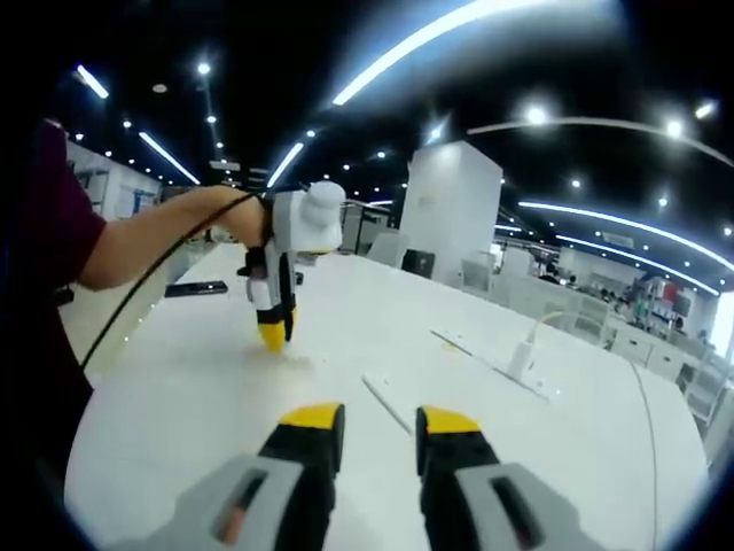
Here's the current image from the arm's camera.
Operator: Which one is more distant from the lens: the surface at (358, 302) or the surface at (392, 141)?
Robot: surface at (392, 141)
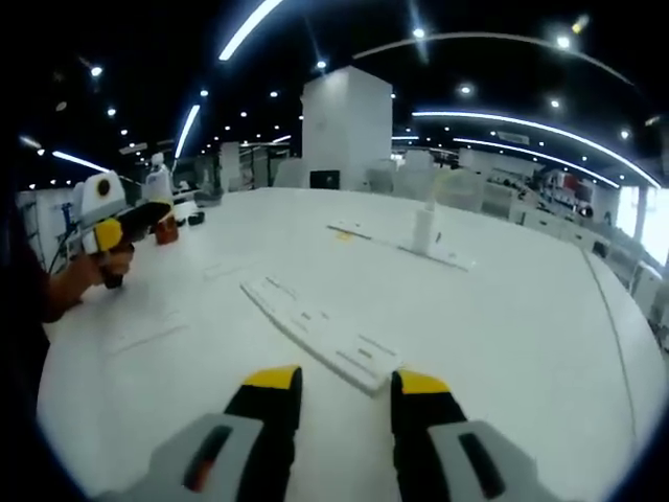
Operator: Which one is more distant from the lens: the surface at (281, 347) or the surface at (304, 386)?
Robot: surface at (281, 347)
